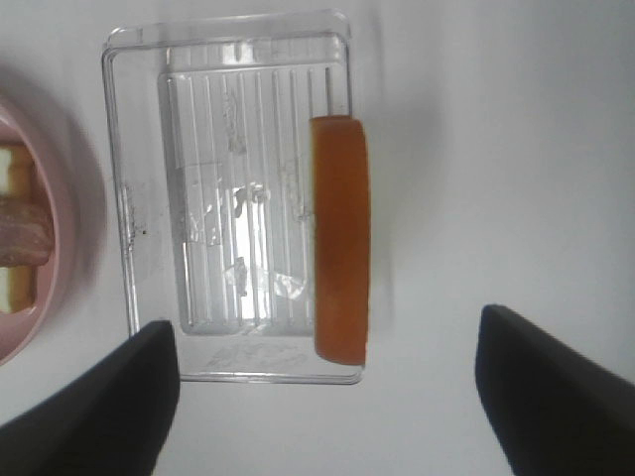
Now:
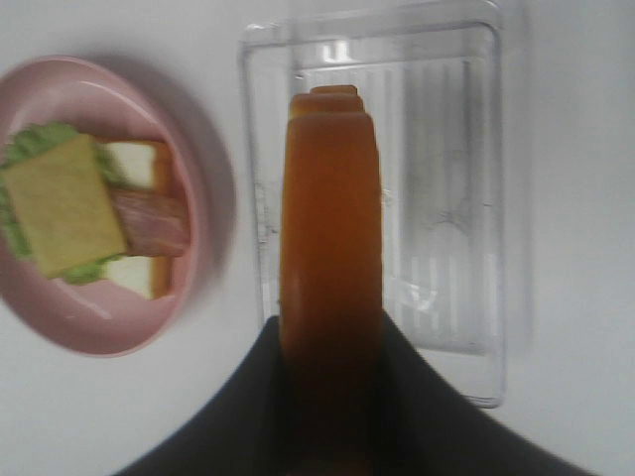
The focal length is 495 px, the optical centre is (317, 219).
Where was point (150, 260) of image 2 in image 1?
[7, 270]
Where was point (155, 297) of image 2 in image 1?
[15, 310]
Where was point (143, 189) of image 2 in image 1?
[0, 196]
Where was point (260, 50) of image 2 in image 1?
[124, 52]
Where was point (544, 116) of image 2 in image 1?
[393, 118]
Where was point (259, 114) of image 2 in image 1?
[128, 115]
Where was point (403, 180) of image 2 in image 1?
[274, 179]
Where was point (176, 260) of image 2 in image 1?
[39, 269]
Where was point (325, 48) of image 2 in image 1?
[196, 51]
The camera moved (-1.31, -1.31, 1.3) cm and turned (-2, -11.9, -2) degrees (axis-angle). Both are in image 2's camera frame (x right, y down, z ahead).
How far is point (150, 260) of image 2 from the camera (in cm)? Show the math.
Same point in image 1: (7, 270)
Lens distortion: small
Without the rotation = (7, 270) rotated by (2, 11.9, 2) degrees = (135, 240)
Shift in y = 240 - 260 = -20 px
Pixels from centre = 240 - 219 = 21 px
Depth = (focal length * move down - pixels from centre * move ahead) / shift = (495 * (-1.31) - 21 * 1.3) / (-20) = (-648.45 - 27.3) / (-20) = -675.75 / (-20) = 33.8 cm
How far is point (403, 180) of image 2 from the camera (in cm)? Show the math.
Same point in image 1: (274, 179)
Lens distortion: small
Without the rotation = (274, 179) rotated by (2, 11.9, 2) degrees = (379, 162)
Shift in x = 379 - 403 = -24 px
Pixels from centre = 379 - 317 = 62 px
Depth = (focal length * move right - pixels from centre * move ahead) / shift = (495 * (-1.31) - 62 * 1.3) / (-24) = (-648.45 - 80.6) / (-24) = -729.05 / (-24) = 30.4 cm
